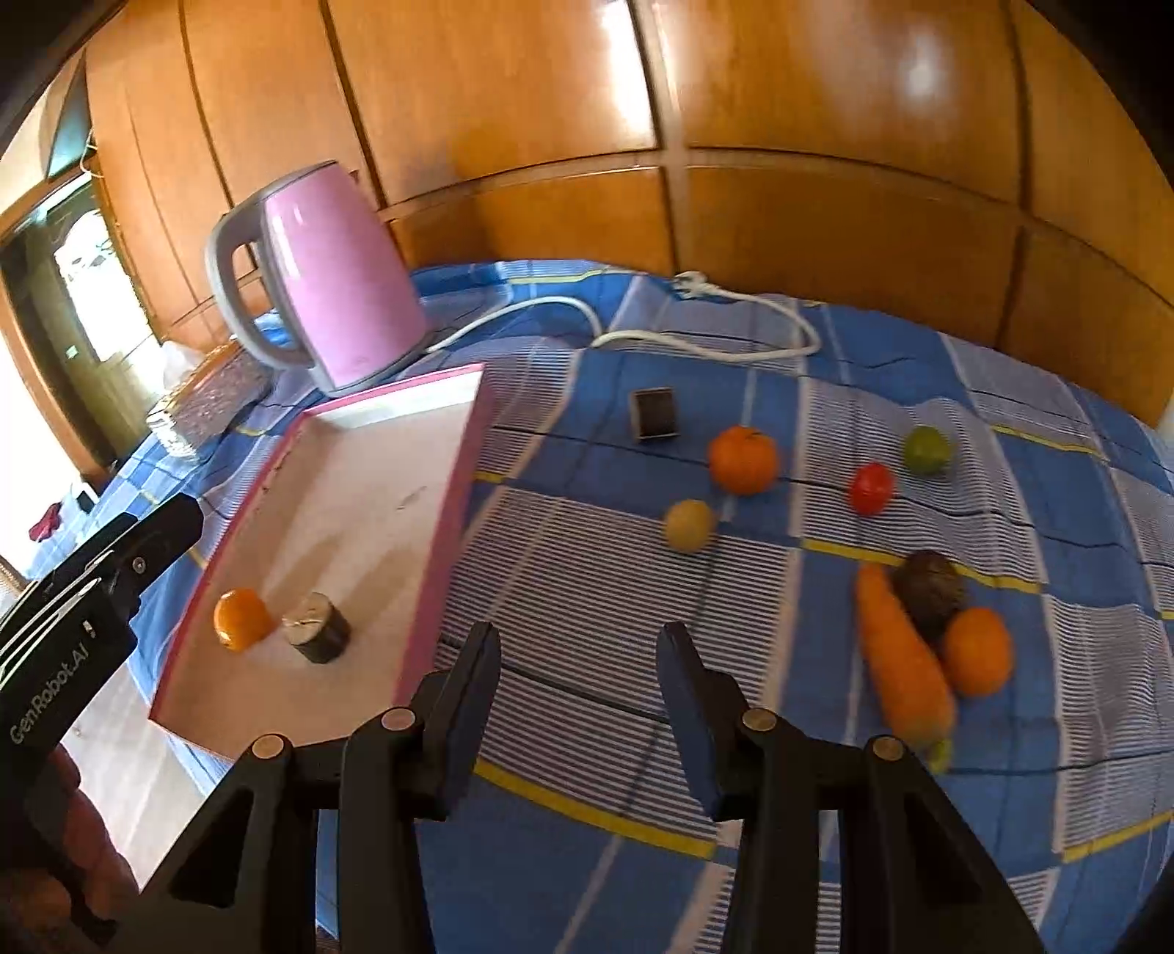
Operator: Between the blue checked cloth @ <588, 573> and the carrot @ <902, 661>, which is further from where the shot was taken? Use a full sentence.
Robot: Between the carrot @ <902, 661> and the blue checked cloth @ <588, 573>, the more distant from the lens is the blue checked cloth.
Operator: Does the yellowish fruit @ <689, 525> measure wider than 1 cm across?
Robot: Yes
